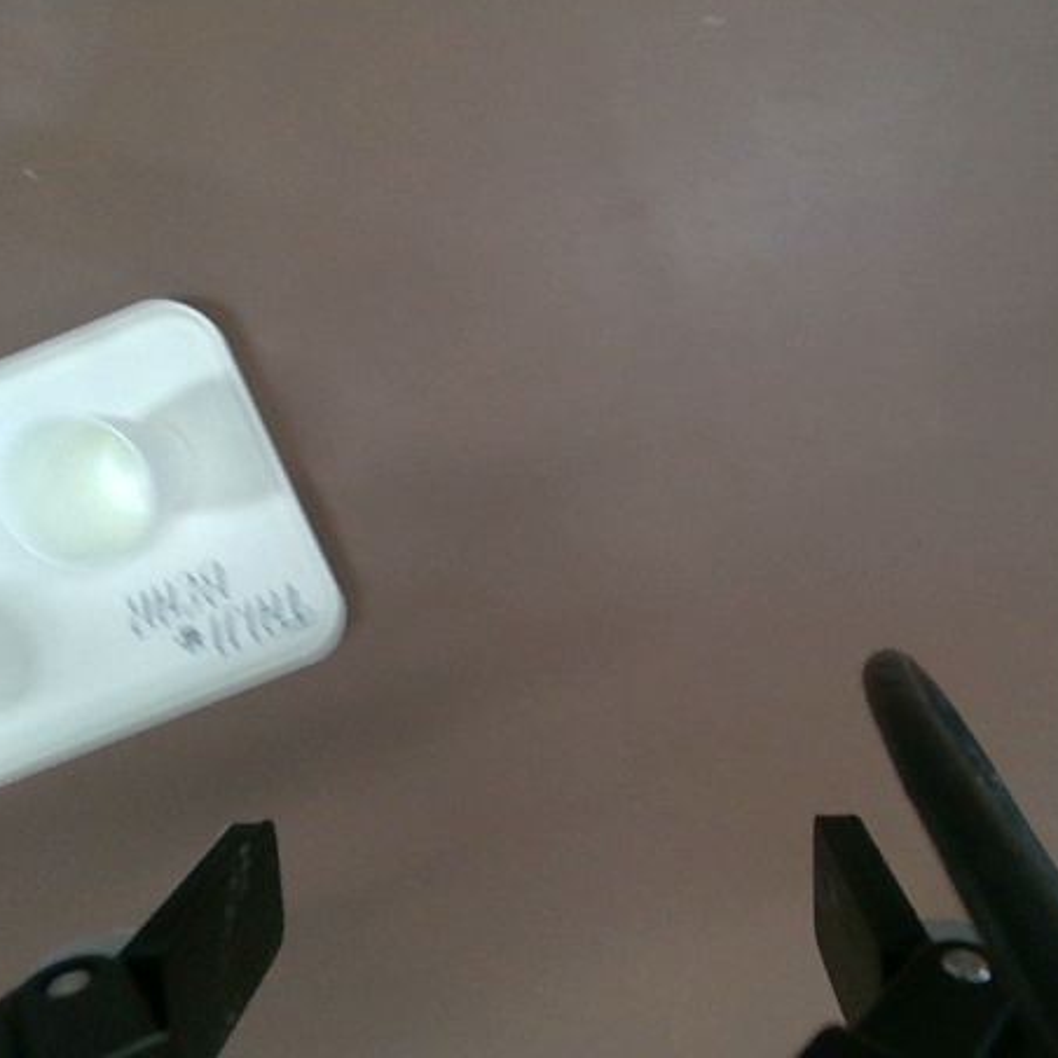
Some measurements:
The width of the cup is 8.3 cm.
The camera depth at the cup is 52.1 cm.
From the cup located at [78, 485] to the tray located at [204, 616] it is 10.4 cm.
